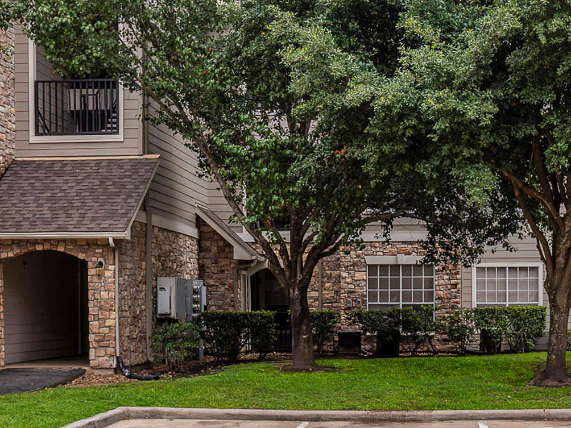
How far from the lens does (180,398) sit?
50.2 feet

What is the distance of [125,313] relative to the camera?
20107mm

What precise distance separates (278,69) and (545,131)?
14.6 feet

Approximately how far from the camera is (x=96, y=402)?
14615mm

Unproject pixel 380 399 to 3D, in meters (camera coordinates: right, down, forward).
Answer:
(1.39, 2.69, 14.93)

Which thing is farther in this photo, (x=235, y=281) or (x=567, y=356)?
(x=235, y=281)

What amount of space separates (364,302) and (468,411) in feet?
41.7

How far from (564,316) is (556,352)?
0.61 metres

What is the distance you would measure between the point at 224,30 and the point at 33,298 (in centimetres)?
758

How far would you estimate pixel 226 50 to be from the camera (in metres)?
17.0

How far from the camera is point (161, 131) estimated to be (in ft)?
73.5

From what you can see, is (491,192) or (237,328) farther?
(237,328)

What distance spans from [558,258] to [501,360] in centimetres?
614

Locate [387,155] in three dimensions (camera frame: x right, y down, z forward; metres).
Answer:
(1.49, -0.86, 14.82)

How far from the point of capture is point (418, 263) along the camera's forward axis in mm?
25767

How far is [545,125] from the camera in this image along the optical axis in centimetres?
1421

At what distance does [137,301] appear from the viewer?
20843 mm

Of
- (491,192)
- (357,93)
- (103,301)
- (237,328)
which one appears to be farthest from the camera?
(237,328)

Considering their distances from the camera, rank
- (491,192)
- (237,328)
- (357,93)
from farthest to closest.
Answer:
(237,328) → (491,192) → (357,93)

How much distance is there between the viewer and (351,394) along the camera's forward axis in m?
15.6

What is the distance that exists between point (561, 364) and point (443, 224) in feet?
13.2

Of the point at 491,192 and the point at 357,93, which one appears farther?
the point at 491,192

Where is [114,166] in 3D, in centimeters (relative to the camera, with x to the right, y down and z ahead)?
(-351, -98, 2095)
